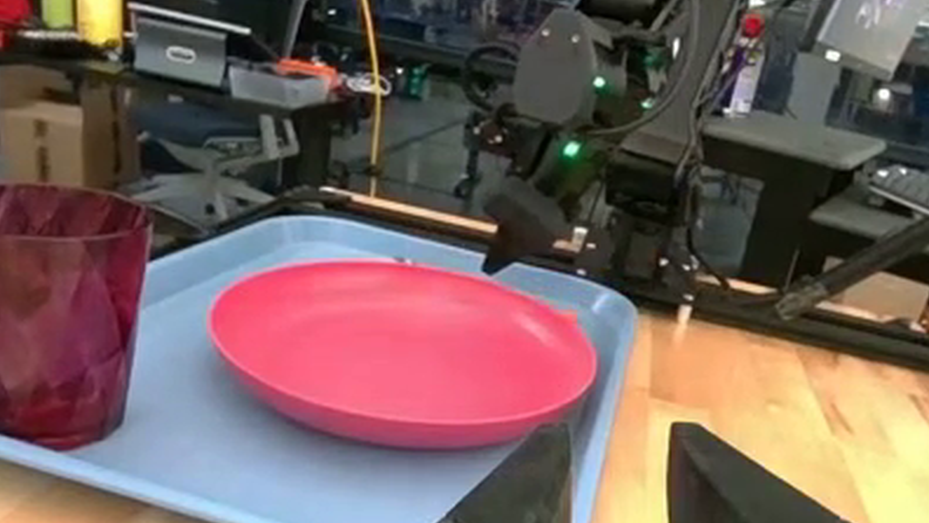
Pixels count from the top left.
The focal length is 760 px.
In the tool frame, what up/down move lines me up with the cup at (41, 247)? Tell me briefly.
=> Move 2.5 cm down.
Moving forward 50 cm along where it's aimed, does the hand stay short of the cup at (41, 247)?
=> no
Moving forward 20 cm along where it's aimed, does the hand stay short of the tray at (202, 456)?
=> yes
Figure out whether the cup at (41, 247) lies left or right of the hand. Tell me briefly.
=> Measured against the claw, the cup at (41, 247) lies left.
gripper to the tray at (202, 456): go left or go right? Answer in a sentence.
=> Compared with the jaws, the tray at (202, 456) is off to the left.
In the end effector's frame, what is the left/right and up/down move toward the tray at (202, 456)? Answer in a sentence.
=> The gripper should go 19.3 cm to the left and 14.6 cm down.
